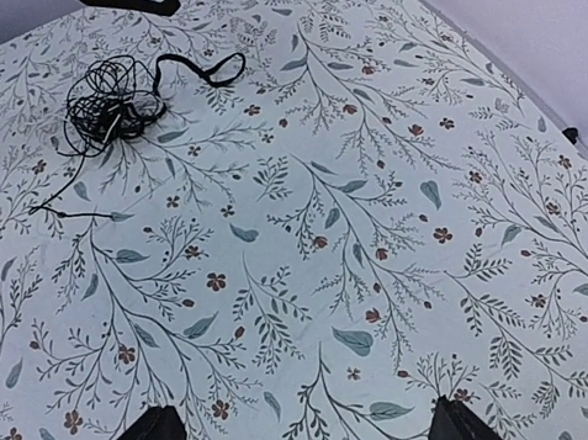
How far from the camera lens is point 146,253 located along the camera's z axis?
35.4cm

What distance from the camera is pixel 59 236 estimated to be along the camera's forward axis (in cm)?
36.4

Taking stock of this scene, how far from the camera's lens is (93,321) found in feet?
1.055

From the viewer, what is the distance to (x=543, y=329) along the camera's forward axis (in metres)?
0.309

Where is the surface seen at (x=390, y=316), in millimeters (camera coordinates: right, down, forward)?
(76, 76, 323)

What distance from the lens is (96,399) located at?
287mm

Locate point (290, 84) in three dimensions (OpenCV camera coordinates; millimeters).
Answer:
(-4, -155, 464)

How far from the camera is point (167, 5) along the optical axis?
1.001 feet

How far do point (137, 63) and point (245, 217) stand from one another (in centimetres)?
28.6

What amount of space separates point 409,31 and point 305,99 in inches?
8.17

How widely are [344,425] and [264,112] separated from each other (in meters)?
0.316

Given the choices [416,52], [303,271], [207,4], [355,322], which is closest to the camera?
[355,322]

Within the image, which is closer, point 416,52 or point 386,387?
point 386,387

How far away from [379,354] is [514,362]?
0.378 ft

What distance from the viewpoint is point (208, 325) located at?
32.1cm

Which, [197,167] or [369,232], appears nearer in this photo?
[369,232]

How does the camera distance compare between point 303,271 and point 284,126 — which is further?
point 284,126

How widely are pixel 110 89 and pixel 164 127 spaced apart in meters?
0.114

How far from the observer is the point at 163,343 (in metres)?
0.313

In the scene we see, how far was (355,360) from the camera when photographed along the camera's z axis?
0.305m

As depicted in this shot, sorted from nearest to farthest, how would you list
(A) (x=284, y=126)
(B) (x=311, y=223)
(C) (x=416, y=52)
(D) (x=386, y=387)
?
1. (D) (x=386, y=387)
2. (B) (x=311, y=223)
3. (A) (x=284, y=126)
4. (C) (x=416, y=52)

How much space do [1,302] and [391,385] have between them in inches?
13.91

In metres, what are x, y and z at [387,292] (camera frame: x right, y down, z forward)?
(0.076, 0.059, 0.333)
